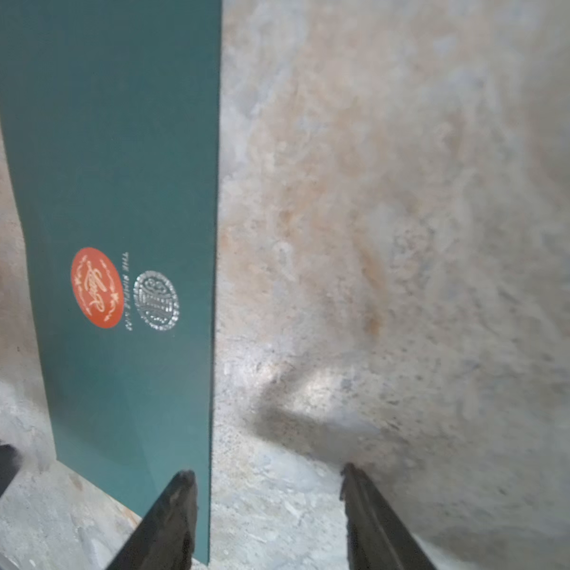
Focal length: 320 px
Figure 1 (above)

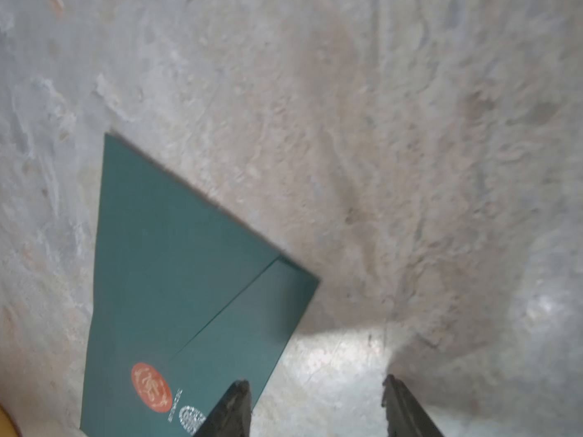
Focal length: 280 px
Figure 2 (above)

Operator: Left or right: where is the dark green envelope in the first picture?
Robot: Left
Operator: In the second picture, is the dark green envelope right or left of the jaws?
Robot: Left
